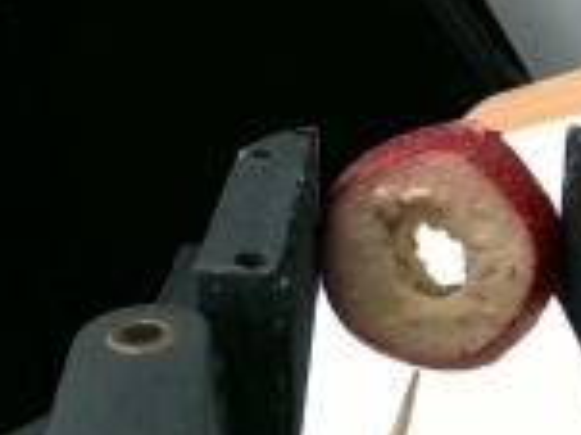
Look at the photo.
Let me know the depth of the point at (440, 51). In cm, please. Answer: 156.3
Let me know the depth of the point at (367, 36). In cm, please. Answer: 162.1
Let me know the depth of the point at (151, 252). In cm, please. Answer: 141.4
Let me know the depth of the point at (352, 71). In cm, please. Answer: 160.3
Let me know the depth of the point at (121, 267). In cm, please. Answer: 139.2
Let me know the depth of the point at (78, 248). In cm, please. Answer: 136.2
